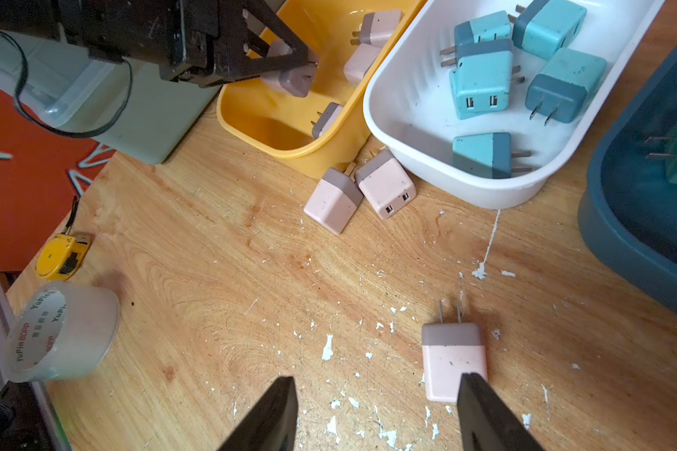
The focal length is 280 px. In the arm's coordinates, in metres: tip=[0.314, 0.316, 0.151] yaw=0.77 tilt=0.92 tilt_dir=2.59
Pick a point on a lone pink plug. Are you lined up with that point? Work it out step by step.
Lone pink plug: at (452, 357)
Spot straight below the gripper: (427, 376)
Gap right in the picture ≈ 0.017 m
Gap up in the picture ≈ 0.010 m
Picture right, in the arm's axes = (cos(yaw), sin(yaw)) = (cos(0.77), sin(0.77)) = (0.718, 0.696)
Picture up, in the arm's axes = (-sin(yaw), cos(yaw)) = (-0.696, 0.718)
Move = gap right · picture right + gap up · picture up = 0.017 · (0.718, 0.696) + 0.010 · (-0.696, 0.718) = (0.005, 0.019) m
Target = tip + move = (0.314, 0.316) + (0.005, 0.019) = (0.319, 0.335) m
Distance to move = √(0.005² + 0.019²) = 0.01965 m
Lined up (within 0.02 m)? 0.01965 < 0.02, so yes
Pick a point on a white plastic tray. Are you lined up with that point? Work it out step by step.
White plastic tray: at (418, 125)
Spot straight below the gripper: (427, 376)
Gap right in the picture ≈ 0.002 m
Gap up in the picture ≈ 0.214 m
Picture right, in the arm's axes = (cos(yaw), sin(yaw)) = (cos(0.77), sin(0.77)) = (0.718, 0.696)
Picture up, in the arm's axes = (-sin(yaw), cos(yaw)) = (-0.696, 0.718)
Move = gap right · picture right + gap up · picture up = 0.002 · (0.718, 0.696) + 0.214 · (-0.696, 0.718) = (-0.148, 0.155) m
Target = tip + move = (0.314, 0.316) + (-0.148, 0.155) = (0.166, 0.471) m
Distance to move = √((-0.148)² + 0.155²) = 0.214 m
Lined up (within 0.02 m)? 0.214 ≥ 0.02, so no
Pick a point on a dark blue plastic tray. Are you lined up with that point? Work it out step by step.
Dark blue plastic tray: at (637, 263)
Spot straight below the gripper: (427, 376)
Gap right in the picture ≈ 0.122 m
Gap up in the picture ≈ 0.056 m
Picture right, in the arm's axes = (cos(yaw), sin(yaw)) = (cos(0.77), sin(0.77)) = (0.718, 0.696)
Picture up, in the arm's axes = (-sin(yaw), cos(yaw)) = (-0.696, 0.718)
Move = gap right · picture right + gap up · picture up = 0.122 · (0.718, 0.696) + 0.056 · (-0.696, 0.718) = (0.049, 0.125) m
Target = tip + move = (0.314, 0.316) + (0.049, 0.125) = (0.363, 0.441) m
Distance to move = √(0.049² + 0.125²) = 0.134 m
Lined up (within 0.02 m)? 0.134 ≥ 0.02, so no
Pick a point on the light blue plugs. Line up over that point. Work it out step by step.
Light blue plugs: at (479, 79)
Spot straight below the gripper: (427, 376)
Gap right in the picture ≈ 0.058 m
Gap up in the picture ≈ 0.198 m
Picture right, in the arm's axes = (cos(yaw), sin(yaw)) = (cos(0.77), sin(0.77)) = (0.718, 0.696)
Picture up, in the arm's axes = (-sin(yaw), cos(yaw)) = (-0.696, 0.718)
Move = gap right · picture right + gap up · picture up = 0.058 · (0.718, 0.696) + 0.198 · (-0.696, 0.718) = (-0.096, 0.183) m
Target = tip + move = (0.314, 0.316) + (-0.096, 0.183) = (0.218, 0.499) m
Distance to move = √((-0.096)² + 0.183²) = 0.207 m
Lined up before moving (within 0.02 m)? 0.207 ≥ 0.02, so no
